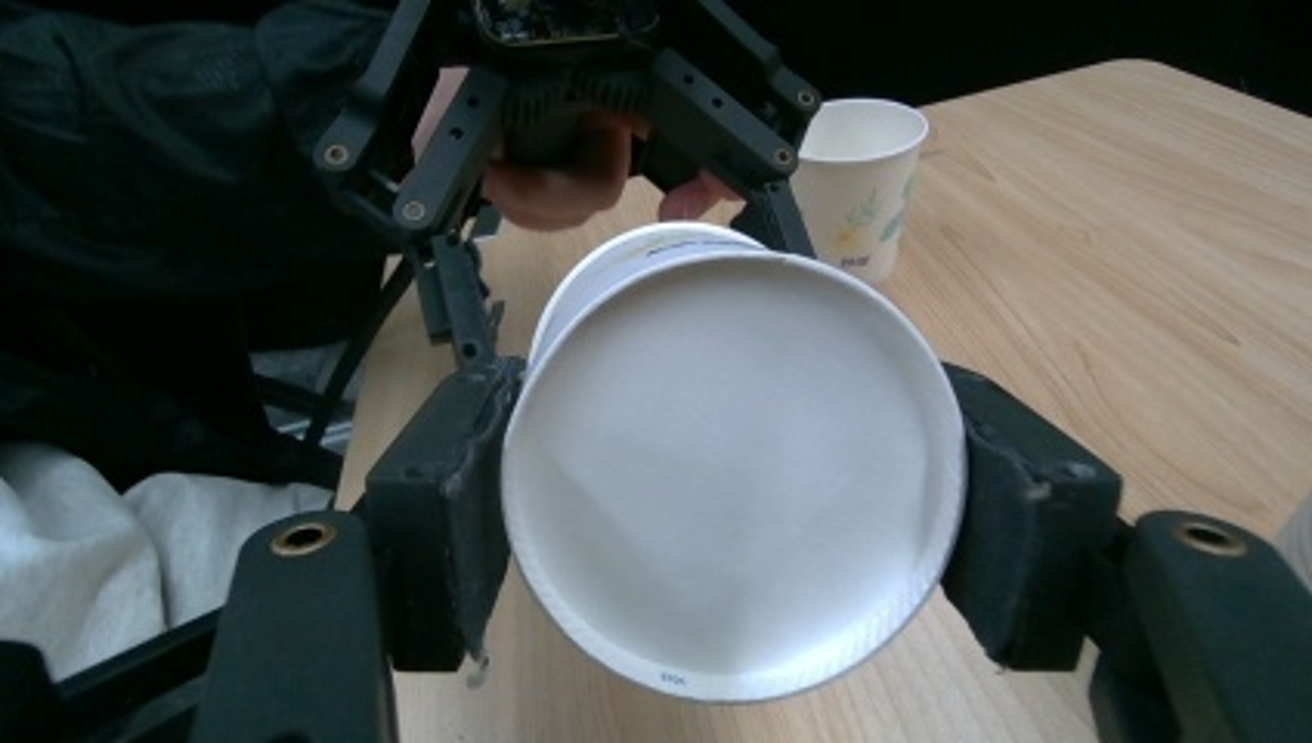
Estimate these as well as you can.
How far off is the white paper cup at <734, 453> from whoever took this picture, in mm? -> 81 mm.
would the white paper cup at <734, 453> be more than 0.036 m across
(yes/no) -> yes
